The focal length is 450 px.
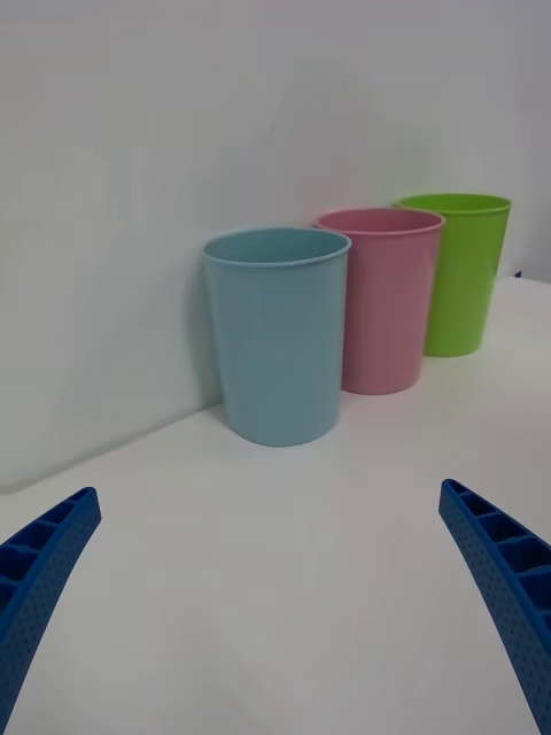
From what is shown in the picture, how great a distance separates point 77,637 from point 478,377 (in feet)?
1.894

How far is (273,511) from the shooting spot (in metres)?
0.451

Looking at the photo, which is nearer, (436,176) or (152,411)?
(152,411)

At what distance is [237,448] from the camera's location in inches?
21.30

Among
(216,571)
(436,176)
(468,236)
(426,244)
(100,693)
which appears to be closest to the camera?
(100,693)

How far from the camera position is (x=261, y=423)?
52.7 centimetres

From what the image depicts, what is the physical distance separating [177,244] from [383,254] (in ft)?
0.787

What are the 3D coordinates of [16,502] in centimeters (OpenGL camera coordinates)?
(-27.5, -14.2, -47.9)

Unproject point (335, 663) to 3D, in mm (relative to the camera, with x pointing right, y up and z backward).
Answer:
(44, -209, -319)

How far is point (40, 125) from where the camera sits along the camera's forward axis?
400 millimetres

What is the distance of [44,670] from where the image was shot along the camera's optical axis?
32.8 centimetres

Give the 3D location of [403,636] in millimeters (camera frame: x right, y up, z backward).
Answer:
(96, -198, -332)

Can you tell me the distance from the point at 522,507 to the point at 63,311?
501 mm

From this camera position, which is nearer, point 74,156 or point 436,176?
point 74,156

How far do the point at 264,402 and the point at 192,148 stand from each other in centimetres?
28.8

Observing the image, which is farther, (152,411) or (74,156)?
(152,411)

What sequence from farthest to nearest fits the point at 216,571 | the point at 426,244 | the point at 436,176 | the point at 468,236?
1. the point at 436,176
2. the point at 468,236
3. the point at 426,244
4. the point at 216,571

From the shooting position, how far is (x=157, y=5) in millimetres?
419

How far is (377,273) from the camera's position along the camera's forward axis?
540mm

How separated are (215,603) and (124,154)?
42.7 cm

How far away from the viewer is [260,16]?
477 mm

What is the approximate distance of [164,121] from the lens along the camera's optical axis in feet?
1.507

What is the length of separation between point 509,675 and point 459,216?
520 mm
